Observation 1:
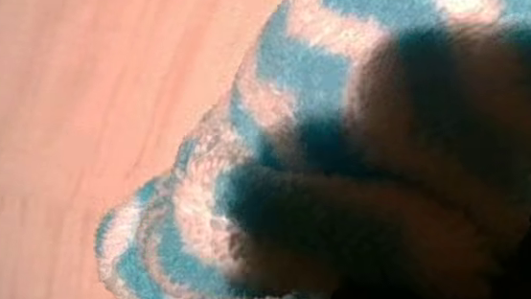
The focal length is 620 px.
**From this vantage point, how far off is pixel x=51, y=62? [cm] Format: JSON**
{"answer_cm": 29.6}

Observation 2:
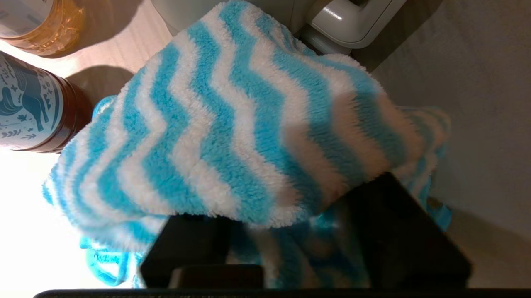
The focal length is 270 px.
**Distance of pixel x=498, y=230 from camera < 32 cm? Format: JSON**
{"answer": true}

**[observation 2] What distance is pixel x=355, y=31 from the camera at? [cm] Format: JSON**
{"answer_cm": 16.3}

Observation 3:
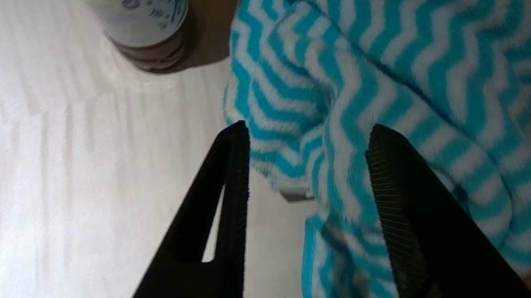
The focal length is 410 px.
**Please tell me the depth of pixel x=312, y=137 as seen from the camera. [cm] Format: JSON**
{"answer_cm": 23.9}

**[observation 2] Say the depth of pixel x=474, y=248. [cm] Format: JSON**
{"answer_cm": 16.7}

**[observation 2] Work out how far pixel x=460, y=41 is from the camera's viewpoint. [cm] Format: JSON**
{"answer_cm": 12.7}

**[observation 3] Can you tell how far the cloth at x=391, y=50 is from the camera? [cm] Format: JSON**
{"answer_cm": 19.7}

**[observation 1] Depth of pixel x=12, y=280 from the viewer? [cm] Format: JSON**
{"answer_cm": 29.9}

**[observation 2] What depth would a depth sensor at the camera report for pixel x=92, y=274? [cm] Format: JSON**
{"answer_cm": 22.2}

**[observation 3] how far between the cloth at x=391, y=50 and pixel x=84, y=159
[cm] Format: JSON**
{"answer_cm": 23.0}

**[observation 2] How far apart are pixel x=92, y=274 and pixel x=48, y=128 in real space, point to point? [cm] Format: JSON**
{"answer_cm": 12.5}

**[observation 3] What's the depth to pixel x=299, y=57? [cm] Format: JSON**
{"answer_cm": 21.8}

